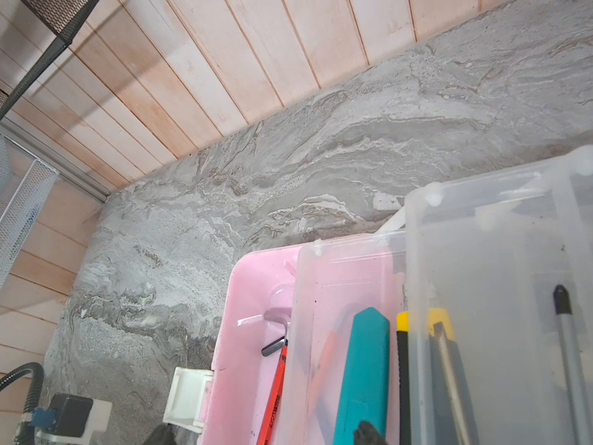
If objects are stored in an array ordered by image column, with index 0 at the left, which gets the last index: the red hex key @ <269, 419> or the teal utility knife @ <362, 366>?

the teal utility knife

Would an on-camera flash light the silver-shafted screwdriver @ <570, 377> less strongly than the red hex key @ <269, 419>?

no

If you walked around to the far side and faced the camera, would the red hex key @ <269, 419> be on your left or right relative to the silver-shafted screwdriver @ <570, 377>?

right

Suppose two copies of the silver-shafted screwdriver @ <570, 377> slid sideways at the same speed in opposite directions. Which way, right or left, is the one that exits the photo last going?

left

If a depth cutoff kept only the closer of the silver-shafted screwdriver @ <570, 377> and the teal utility knife @ <362, 366>, would the silver-shafted screwdriver @ <570, 377> be cut out?

no

